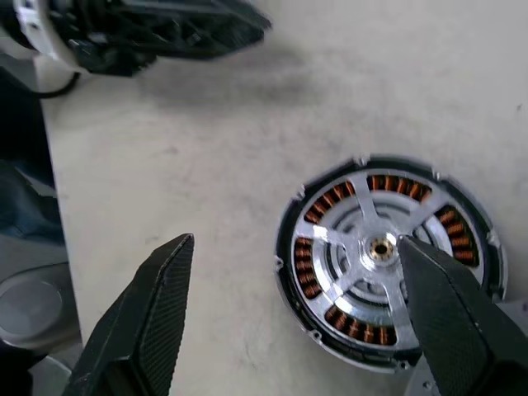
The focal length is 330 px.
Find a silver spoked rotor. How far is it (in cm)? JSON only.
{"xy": [363, 205], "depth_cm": 14.6}
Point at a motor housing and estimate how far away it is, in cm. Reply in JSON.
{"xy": [388, 182], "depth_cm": 14.7}
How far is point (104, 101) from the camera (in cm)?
24.8
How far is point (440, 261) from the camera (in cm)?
8.3
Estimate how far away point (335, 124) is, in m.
0.19
